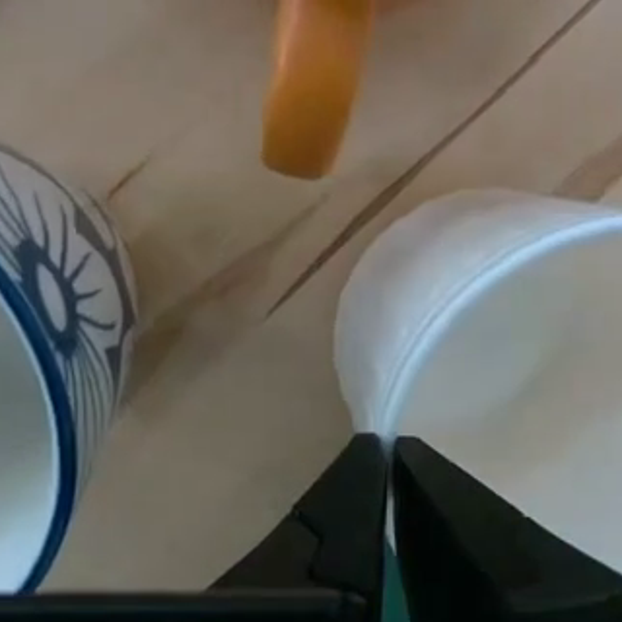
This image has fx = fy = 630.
Please report the left/right offset of the white mug @ (597, 385) from the gripper. Give it in cm. No need to be exact. Count right as positive.
6
how far do I still have to push forward to be even with the white mug @ (597, 385)
Give it in cm. No need to be exact.
6
